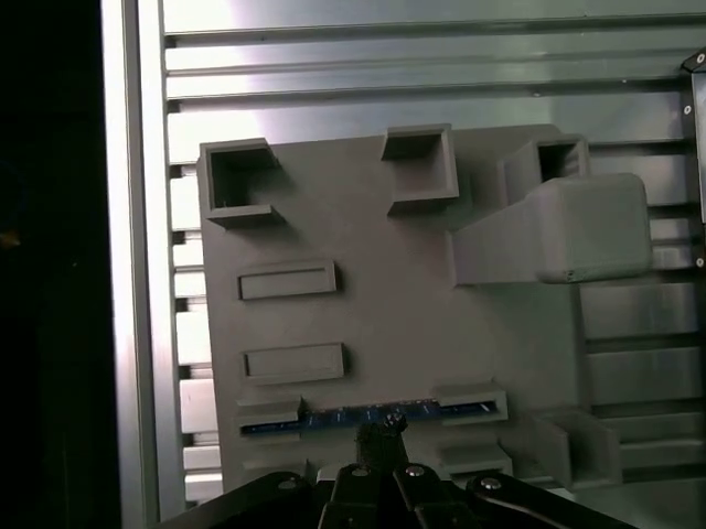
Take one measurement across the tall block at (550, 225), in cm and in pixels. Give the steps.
Actual size ≈ 2.8 cm
Edge pixels: (547, 182), (554, 282)
Size in pixels = √((554 − 547)² + (282 − 182)²) = 100 px
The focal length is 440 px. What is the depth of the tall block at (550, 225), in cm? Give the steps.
Distance from the camera = focal length × actual size ÷ size in pixels = 440 × 2.8 ÷ 100 = 12.3 cm
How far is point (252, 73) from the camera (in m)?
0.26
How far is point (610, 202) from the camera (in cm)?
11.6
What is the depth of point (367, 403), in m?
0.25
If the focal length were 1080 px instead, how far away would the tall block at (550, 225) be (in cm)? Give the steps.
Distance from the camera = focal length × actual size ÷ size in pixels = 1080 × 2.8 ÷ 100 = 30.2 cm
